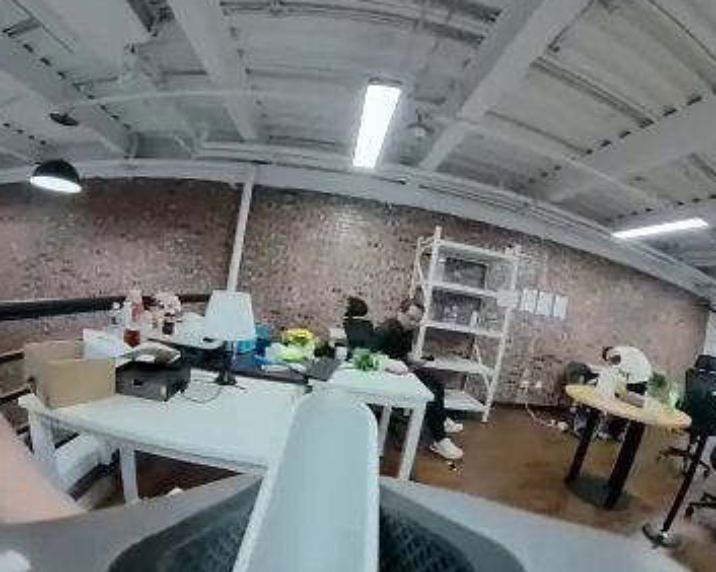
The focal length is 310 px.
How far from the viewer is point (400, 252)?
3782 millimetres

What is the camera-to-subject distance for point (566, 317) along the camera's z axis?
400.6 cm

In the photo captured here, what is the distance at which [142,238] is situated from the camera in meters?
3.433

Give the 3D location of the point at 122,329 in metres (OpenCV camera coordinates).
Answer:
(-1.218, 0.203, 1.311)

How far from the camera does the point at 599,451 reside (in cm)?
256.2

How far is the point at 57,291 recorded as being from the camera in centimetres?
323.9

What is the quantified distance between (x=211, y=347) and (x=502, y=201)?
368.5 cm

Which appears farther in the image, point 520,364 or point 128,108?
point 520,364

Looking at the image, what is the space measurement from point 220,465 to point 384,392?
87.6cm

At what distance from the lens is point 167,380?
2.752 feet

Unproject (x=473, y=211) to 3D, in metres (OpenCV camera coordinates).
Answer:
(1.485, -0.962, 3.851)

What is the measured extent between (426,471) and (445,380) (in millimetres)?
1900

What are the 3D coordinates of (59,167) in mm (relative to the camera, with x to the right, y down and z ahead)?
(-2695, -1200, 2011)

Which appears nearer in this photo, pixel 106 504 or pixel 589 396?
pixel 106 504

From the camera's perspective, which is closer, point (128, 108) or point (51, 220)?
point (128, 108)

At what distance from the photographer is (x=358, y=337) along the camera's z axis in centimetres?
281.4

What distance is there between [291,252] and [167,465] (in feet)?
8.729

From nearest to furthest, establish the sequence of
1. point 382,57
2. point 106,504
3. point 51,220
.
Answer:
point 106,504
point 382,57
point 51,220

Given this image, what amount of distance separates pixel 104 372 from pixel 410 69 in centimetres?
275.8

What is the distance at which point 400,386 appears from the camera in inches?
60.01

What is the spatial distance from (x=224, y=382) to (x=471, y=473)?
1996 mm

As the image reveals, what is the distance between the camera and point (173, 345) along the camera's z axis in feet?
4.468

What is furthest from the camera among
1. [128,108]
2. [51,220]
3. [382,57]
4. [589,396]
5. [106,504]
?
[51,220]
